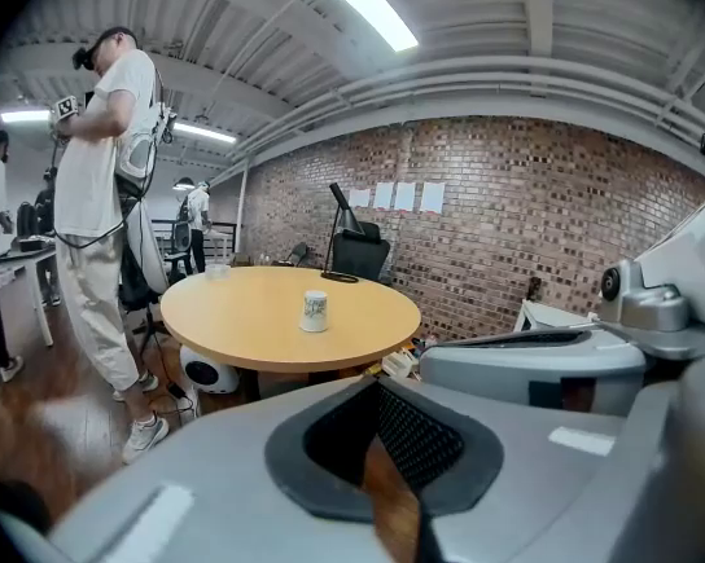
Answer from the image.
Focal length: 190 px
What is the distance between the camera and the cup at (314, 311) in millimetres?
Approx. 483 millimeters.

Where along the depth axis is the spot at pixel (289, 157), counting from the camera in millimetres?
Approx. 3175 millimeters.

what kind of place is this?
It looks like an indoor office or lab with a brick wall and a wood floor.

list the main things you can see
There's a table with a patterned white cup and a black desk lamp, a dark office chair, papers on the wall, people standing on the left, and grey robot parts up close.

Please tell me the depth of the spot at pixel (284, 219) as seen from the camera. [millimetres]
Approx. 3328 millimeters.

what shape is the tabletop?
The tabletop is round.

